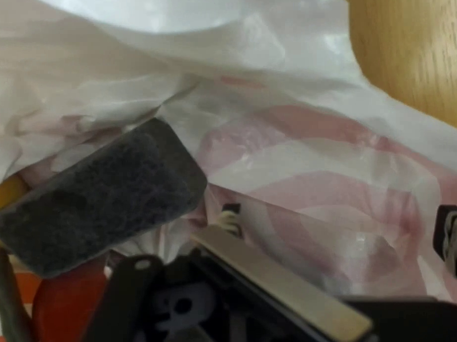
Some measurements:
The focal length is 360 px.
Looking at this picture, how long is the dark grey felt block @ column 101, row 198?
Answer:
11.8 cm
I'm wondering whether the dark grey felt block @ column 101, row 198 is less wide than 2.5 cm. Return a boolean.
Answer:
false
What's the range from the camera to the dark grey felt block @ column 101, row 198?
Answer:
19.1 cm
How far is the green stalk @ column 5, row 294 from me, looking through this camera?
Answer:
21.0 cm
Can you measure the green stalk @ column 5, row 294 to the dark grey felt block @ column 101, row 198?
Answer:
8.9 cm
